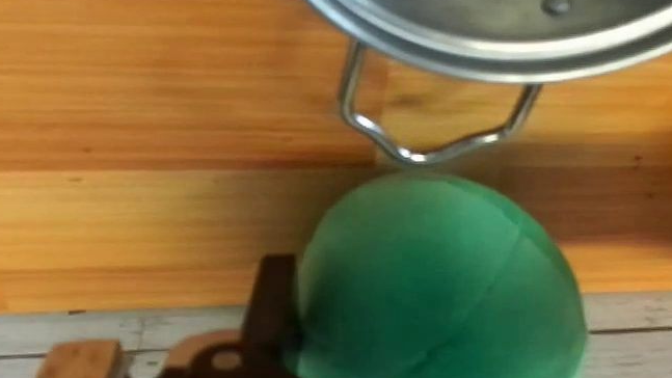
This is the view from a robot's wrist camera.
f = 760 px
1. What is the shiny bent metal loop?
It is a handle on a metal pot or lid.
2. how far is it the spot at (382, 304) to the wooden counter at pixel (32, 75)
(in cm)
About 8.5 centimetres.
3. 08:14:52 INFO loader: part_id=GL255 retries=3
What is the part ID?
GL255
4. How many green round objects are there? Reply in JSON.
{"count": 1}
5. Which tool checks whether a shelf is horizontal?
A spirit level
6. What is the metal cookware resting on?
It is resting on a wooden surface.
